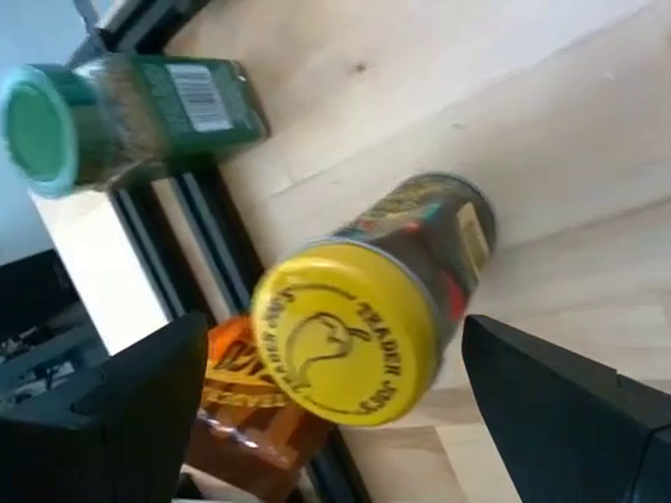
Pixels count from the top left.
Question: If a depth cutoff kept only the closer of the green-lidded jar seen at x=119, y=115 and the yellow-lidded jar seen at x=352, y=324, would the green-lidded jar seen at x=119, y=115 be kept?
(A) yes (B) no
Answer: (B) no

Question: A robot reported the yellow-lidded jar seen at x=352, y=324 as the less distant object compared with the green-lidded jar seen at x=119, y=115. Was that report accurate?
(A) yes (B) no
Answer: (A) yes

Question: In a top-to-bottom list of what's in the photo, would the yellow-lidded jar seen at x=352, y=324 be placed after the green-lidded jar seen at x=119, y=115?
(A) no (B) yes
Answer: (B) yes

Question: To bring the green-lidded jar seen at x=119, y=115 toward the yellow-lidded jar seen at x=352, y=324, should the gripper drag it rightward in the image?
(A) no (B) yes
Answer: (B) yes

